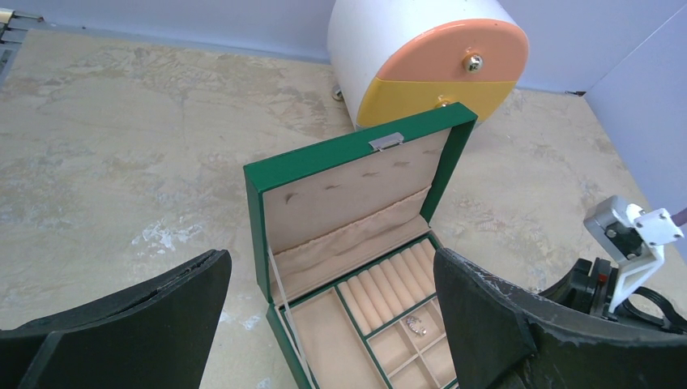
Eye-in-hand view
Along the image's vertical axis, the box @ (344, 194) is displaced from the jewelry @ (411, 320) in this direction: up.
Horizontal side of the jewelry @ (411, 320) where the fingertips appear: left
